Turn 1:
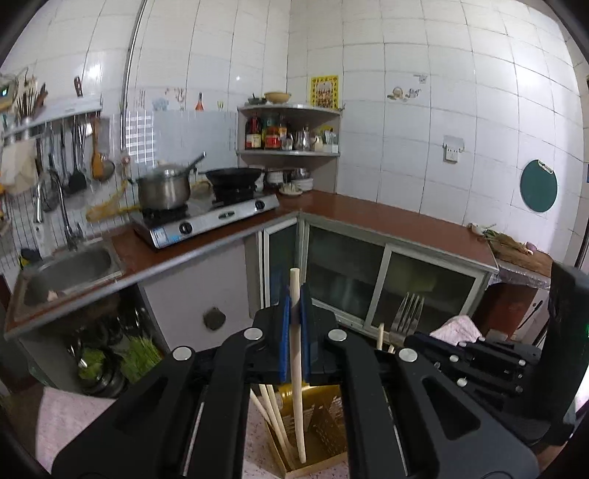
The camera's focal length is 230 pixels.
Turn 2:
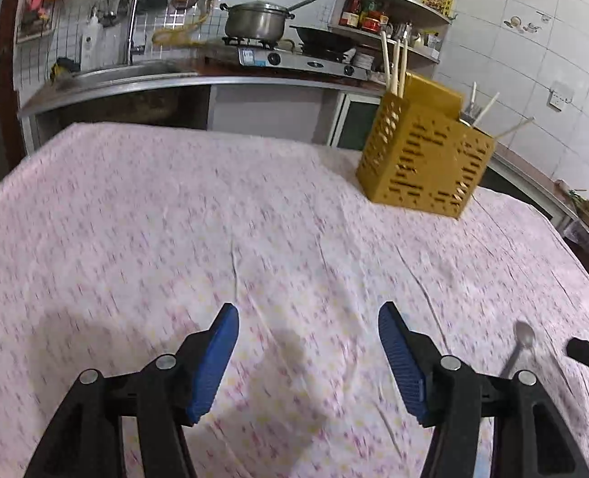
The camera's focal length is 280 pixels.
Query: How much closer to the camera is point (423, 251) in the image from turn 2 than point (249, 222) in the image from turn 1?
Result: 787 millimetres
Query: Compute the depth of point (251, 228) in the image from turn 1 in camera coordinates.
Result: roughly 1007 millimetres
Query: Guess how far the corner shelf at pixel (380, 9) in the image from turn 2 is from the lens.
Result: roughly 1261 millimetres
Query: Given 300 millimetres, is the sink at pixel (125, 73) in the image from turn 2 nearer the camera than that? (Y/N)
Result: N
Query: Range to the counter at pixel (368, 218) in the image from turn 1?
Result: roughly 1215 millimetres
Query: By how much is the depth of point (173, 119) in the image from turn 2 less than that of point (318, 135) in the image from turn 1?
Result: 674 millimetres
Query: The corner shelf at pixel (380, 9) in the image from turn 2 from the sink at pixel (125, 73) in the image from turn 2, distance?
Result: roughly 1534 millimetres
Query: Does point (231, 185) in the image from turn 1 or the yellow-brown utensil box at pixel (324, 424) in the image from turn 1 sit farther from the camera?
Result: point (231, 185) in the image from turn 1
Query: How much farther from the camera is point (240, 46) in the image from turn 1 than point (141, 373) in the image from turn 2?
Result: 1112 millimetres
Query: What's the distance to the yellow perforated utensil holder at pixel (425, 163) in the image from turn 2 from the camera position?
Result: roughly 295 millimetres
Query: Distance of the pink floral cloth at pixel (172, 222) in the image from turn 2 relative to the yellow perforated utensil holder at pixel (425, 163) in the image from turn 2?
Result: roughly 277 millimetres
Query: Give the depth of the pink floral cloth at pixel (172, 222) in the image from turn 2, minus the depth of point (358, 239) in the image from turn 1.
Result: -909 millimetres
